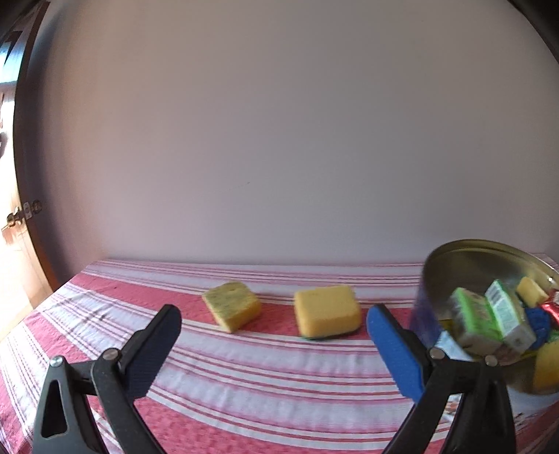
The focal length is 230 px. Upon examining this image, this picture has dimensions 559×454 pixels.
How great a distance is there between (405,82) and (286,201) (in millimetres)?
262

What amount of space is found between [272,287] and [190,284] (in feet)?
0.43

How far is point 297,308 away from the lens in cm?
22.0

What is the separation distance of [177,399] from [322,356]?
0.14 m

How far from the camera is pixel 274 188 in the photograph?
0.34 m

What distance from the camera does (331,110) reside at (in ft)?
0.92

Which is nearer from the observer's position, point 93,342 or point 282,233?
point 93,342

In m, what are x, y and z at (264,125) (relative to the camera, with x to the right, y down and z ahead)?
(-0.022, -0.146, 0.304)

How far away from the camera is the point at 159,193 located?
0.37 m

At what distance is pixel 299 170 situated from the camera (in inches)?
12.62

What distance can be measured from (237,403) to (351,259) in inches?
10.87

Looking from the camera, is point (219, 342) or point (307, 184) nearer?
point (219, 342)

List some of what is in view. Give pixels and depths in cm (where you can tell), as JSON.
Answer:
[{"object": "striped worktop", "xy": [242, 394], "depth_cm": 15.3}, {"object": "metal tin", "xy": [475, 255]}]

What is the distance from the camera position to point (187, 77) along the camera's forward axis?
288 mm

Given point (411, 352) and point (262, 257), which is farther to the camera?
point (262, 257)

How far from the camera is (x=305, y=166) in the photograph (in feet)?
1.04

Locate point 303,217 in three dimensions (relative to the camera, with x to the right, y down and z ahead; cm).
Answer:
(3.6, -1.5, 34.5)

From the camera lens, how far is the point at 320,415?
0.425 feet
